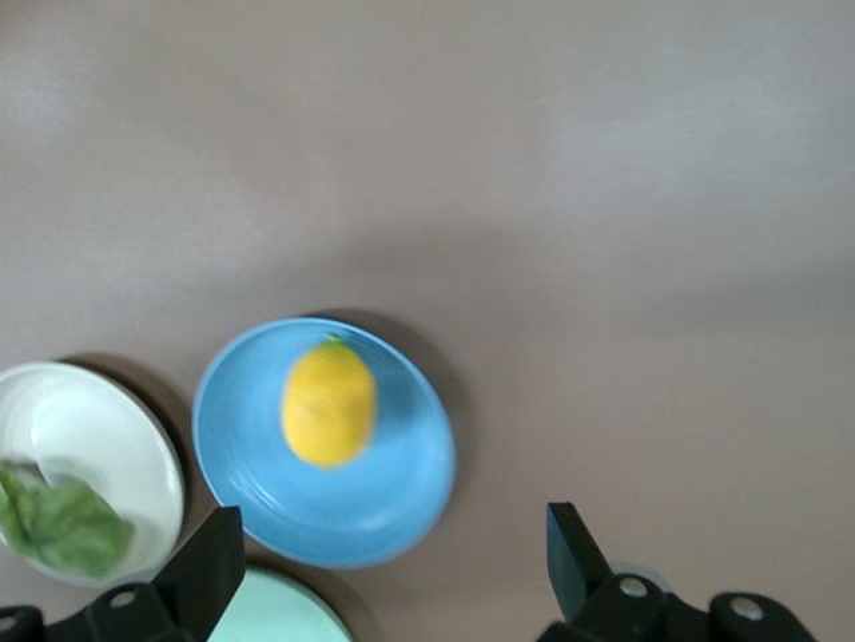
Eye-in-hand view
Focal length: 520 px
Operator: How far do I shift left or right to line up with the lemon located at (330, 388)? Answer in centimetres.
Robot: For the lemon located at (330, 388): 5.2cm left.
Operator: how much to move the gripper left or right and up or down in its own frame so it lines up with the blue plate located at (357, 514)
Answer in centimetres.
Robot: The gripper should go 4.5cm left and 12.0cm down.
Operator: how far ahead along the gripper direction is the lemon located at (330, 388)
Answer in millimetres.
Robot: Estimated 168mm.
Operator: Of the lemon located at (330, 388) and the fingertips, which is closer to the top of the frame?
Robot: The lemon located at (330, 388) is closer to the top edge than the fingertips.
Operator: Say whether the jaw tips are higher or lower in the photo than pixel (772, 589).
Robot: In the photo, the jaw tips appear higher than pixel (772, 589).
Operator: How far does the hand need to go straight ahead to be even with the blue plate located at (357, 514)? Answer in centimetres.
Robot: 23.5cm.
